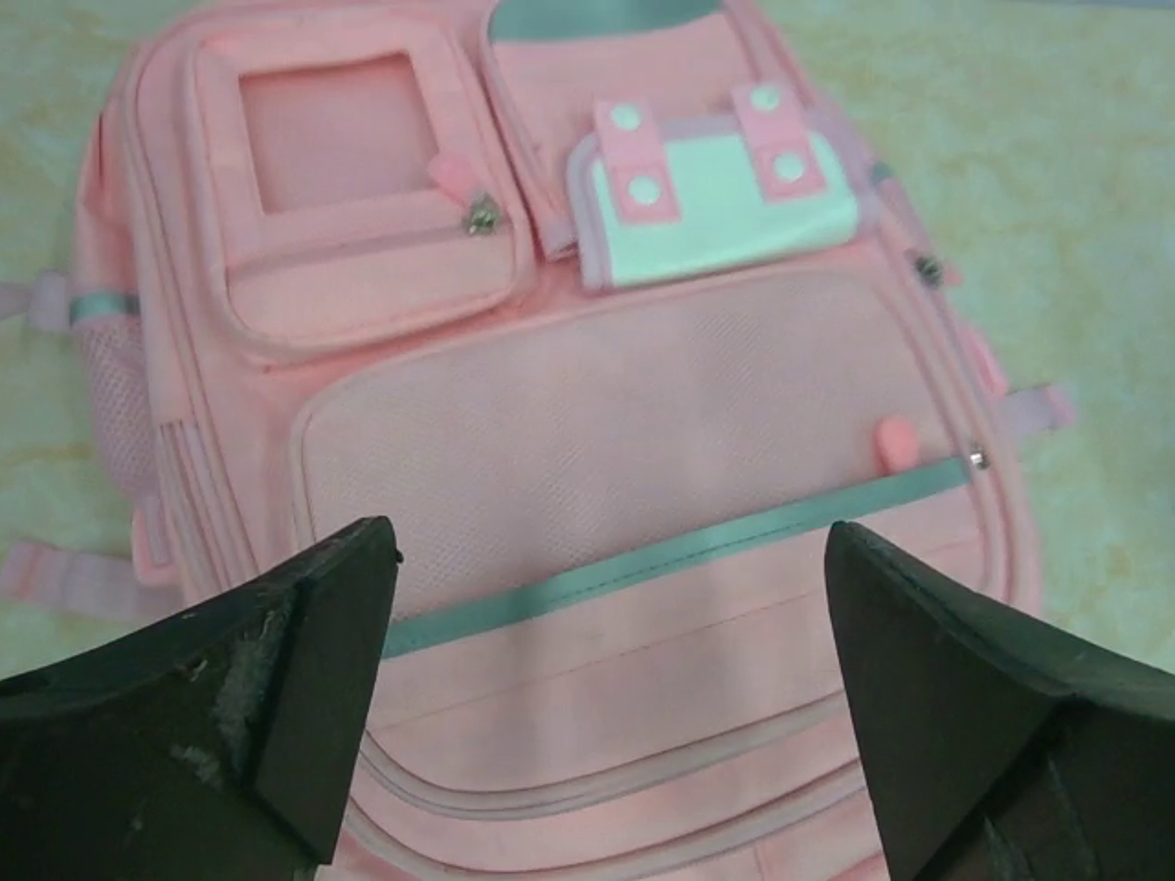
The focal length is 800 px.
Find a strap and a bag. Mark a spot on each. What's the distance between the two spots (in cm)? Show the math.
Strap: pixel (79, 582), depth ≈ 34.4 cm
Bag: pixel (513, 279), depth ≈ 28.0 cm
Offset across the image ≈ 23.1 cm
Depth offset = 34.4 − 28.0 = 6.4 cm
Total distance = √(offset across the image² + depth offset²) = √(23.1² + 6.4²) = 24.0 cm
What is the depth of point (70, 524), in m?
0.35
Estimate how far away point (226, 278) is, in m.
0.28
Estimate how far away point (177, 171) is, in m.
0.30
